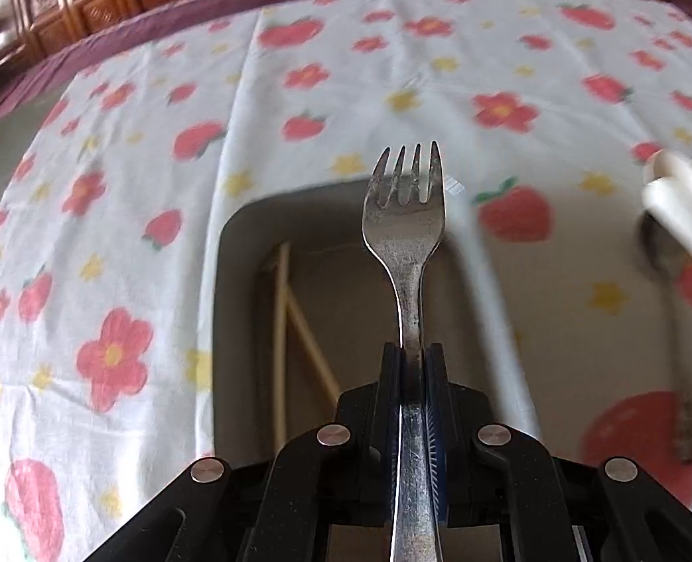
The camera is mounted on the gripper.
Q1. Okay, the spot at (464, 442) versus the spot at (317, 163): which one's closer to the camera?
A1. the spot at (464, 442)

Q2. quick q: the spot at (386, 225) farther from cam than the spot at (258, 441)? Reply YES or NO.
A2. NO

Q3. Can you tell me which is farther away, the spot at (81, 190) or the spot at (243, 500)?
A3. the spot at (81, 190)

